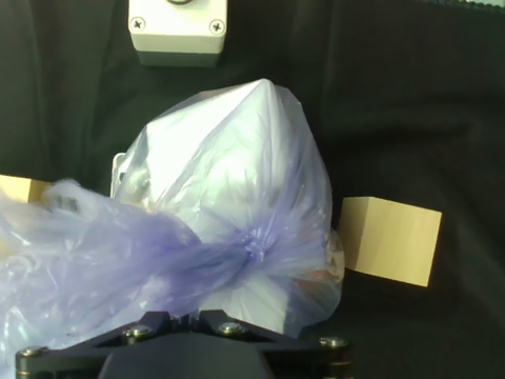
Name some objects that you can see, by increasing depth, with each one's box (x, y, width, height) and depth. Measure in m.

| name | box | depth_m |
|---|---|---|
| white control box | [128, 0, 100, 66] | 0.351 |
| wooden block | [338, 197, 104, 89] | 0.369 |

